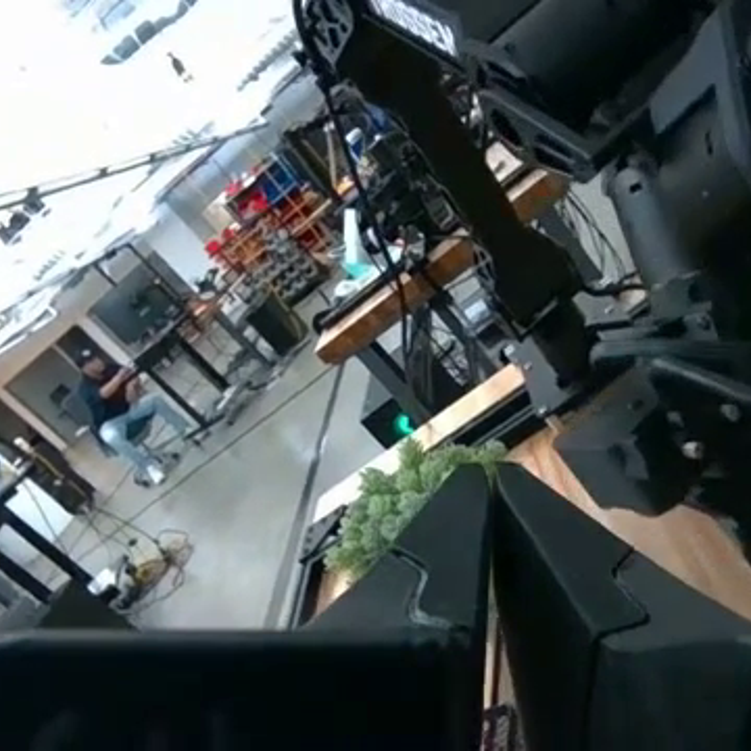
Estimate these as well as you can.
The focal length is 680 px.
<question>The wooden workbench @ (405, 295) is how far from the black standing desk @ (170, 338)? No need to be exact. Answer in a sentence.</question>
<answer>I get 438 cm.</answer>
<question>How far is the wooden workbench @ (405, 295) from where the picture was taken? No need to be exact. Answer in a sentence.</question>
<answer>Its depth is about 167 cm.</answer>
